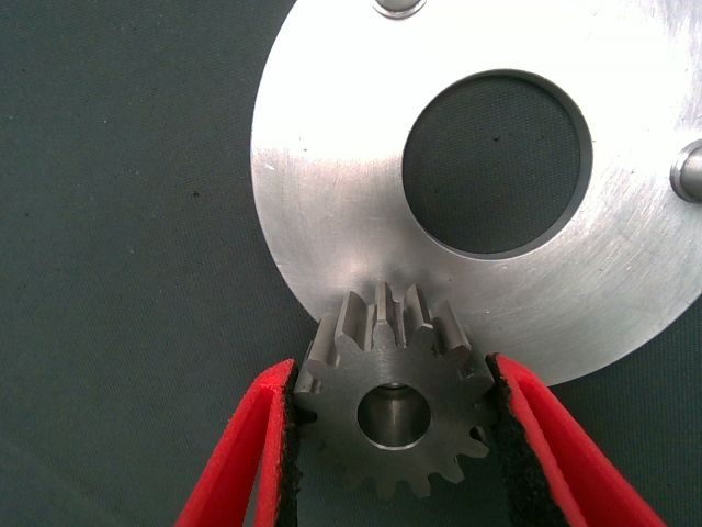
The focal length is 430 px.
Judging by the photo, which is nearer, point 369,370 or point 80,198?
point 369,370

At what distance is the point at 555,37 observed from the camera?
0.105m

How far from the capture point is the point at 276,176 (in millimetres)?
120

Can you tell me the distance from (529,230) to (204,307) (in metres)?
0.106

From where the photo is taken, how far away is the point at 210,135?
126 millimetres

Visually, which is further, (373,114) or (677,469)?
(677,469)

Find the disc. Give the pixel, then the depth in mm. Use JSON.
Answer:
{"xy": [328, 220], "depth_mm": 122}

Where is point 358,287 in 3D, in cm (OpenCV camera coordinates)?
(0.2, 0.4, 12.6)

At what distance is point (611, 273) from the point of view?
119mm

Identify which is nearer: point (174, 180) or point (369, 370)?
point (369, 370)

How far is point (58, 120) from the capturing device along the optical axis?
0.129 m

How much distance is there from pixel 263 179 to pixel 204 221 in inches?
1.07

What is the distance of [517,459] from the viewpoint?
75 millimetres

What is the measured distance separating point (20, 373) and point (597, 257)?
0.658ft

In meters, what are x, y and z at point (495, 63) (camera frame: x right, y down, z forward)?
(0.037, -0.054, 0.108)

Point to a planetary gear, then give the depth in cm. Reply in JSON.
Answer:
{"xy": [393, 404], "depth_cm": 9.3}

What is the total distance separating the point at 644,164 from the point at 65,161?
0.557 ft

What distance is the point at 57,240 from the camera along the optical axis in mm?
140

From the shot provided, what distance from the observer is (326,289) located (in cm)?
12.7
